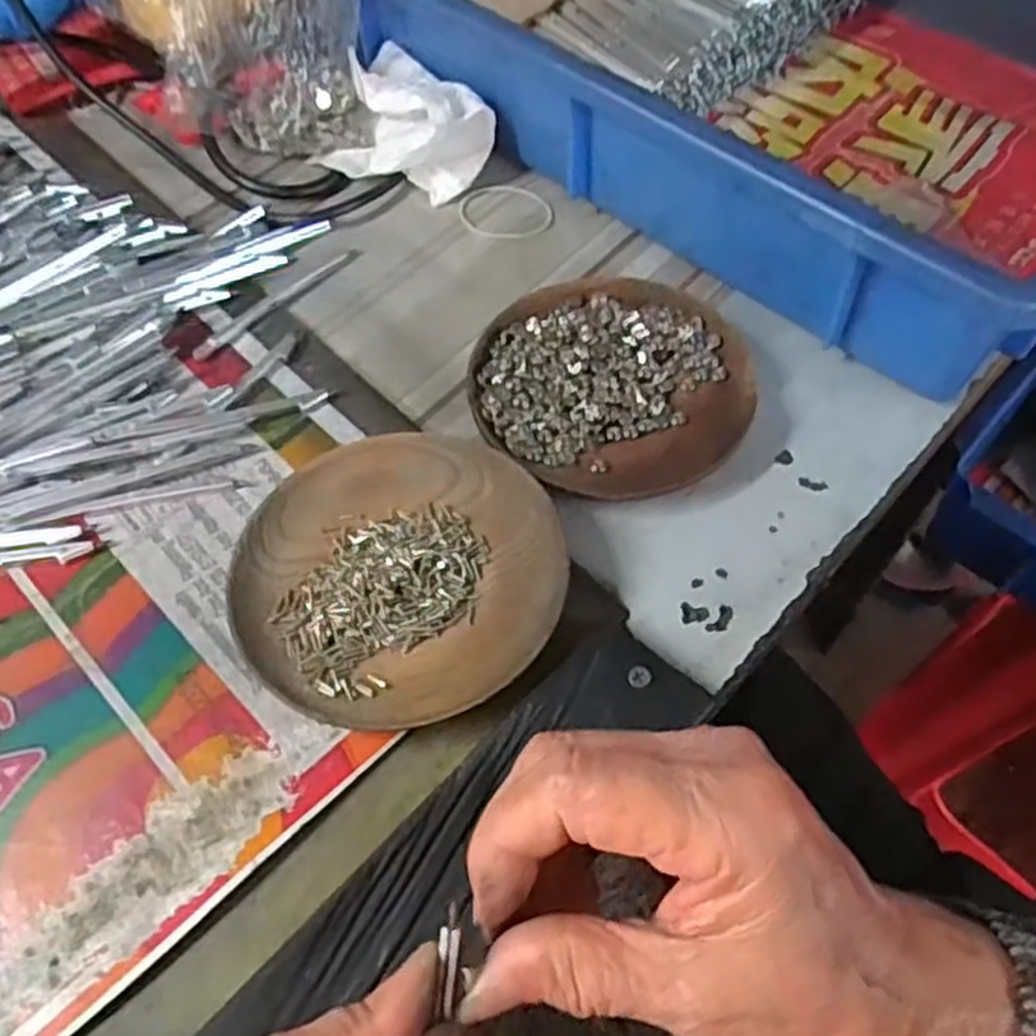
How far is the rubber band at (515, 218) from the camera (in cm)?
43.4
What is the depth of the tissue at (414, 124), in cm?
43.4
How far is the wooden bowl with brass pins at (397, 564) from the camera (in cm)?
31.0
